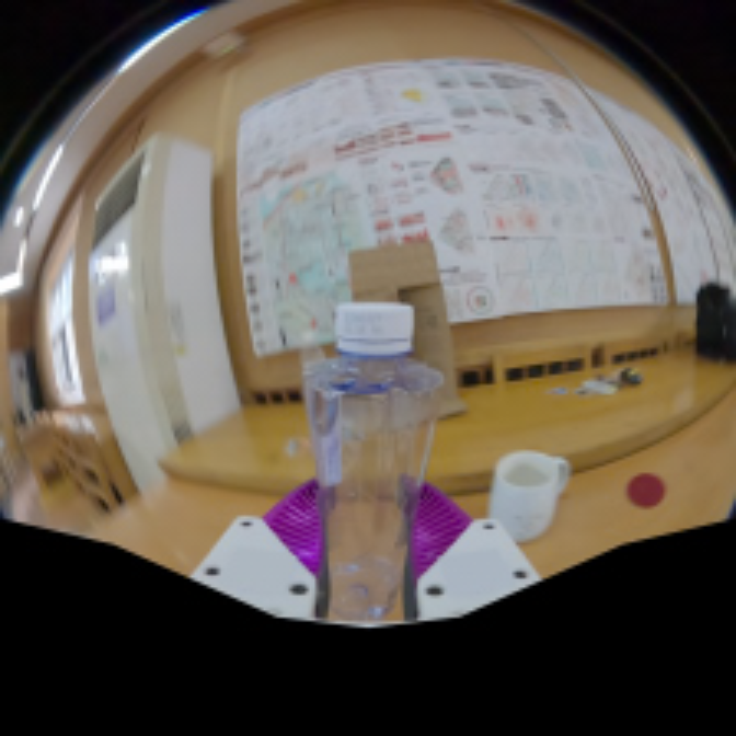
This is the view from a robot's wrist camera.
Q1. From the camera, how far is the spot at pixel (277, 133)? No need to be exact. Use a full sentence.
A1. From the viewpoint of this photo, the spot at pixel (277, 133) is 806 mm away.

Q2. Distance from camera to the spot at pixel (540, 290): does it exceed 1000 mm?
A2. Nope

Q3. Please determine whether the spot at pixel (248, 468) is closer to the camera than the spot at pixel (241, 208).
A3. Yep

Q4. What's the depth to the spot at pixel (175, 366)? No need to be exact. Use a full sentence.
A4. Looking through the camera, the spot at pixel (175, 366) is about 718 mm away.

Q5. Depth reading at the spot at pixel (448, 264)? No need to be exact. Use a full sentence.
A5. Looking through the camera, the spot at pixel (448, 264) is about 792 mm away.

